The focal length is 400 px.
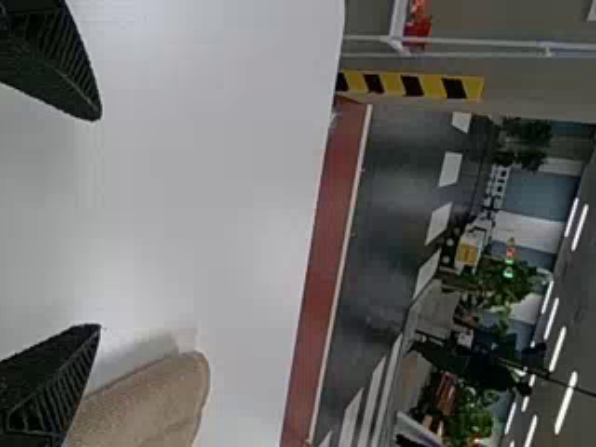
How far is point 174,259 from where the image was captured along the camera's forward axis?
12.82 inches

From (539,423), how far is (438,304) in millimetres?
2860

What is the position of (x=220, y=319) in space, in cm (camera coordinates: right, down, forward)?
(-8.0, 9.8, 40.7)

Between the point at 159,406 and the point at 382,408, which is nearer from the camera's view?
the point at 159,406

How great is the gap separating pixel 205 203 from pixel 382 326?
498.5 cm

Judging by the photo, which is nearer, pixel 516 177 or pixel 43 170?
pixel 43 170

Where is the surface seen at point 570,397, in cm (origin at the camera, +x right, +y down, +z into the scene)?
(447.6, 288.0, 705.9)

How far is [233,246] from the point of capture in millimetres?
398

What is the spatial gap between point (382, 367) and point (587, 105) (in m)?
4.620

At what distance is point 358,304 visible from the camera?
391.4 centimetres

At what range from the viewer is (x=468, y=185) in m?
9.113

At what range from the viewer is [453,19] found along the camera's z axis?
1.881m

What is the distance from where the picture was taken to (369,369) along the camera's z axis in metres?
4.917

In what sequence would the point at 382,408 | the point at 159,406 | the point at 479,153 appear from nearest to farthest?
1. the point at 159,406
2. the point at 382,408
3. the point at 479,153

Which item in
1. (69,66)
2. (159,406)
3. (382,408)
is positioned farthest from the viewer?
(382,408)

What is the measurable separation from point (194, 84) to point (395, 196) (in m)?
4.145

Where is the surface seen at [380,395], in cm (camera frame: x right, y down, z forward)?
(115.5, 244.2, 582.8)

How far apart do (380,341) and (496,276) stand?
4614mm

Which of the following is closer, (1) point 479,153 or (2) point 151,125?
(2) point 151,125

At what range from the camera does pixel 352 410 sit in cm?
467.3

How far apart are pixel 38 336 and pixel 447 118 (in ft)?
20.301

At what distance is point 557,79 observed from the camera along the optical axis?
1.723 meters

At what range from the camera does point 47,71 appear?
138 millimetres
